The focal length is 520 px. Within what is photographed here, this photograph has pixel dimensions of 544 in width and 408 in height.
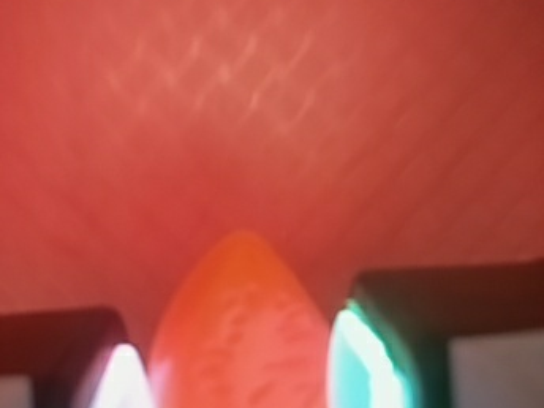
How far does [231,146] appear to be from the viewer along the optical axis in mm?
112

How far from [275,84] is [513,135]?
0.183 feet

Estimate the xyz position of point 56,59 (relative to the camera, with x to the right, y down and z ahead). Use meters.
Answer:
(-0.045, -0.030, 0.105)

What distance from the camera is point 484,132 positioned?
11.9 cm

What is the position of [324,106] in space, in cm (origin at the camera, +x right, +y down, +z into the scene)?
(1.2, -2.1, 11.4)

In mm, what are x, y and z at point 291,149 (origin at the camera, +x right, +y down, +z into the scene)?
(4, -12, 114)

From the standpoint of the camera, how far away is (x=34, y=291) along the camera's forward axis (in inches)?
4.39

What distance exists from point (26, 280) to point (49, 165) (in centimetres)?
2.6

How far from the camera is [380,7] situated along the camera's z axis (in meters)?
0.112

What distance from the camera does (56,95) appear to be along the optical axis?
4.18 inches

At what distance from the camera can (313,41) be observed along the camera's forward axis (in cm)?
11.1

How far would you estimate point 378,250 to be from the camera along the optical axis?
4.71 inches

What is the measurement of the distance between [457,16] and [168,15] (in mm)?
64

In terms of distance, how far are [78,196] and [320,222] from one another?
0.174 ft

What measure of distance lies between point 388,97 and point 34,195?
0.080 metres

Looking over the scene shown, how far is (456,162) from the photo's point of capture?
0.119m

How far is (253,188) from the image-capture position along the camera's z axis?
114mm
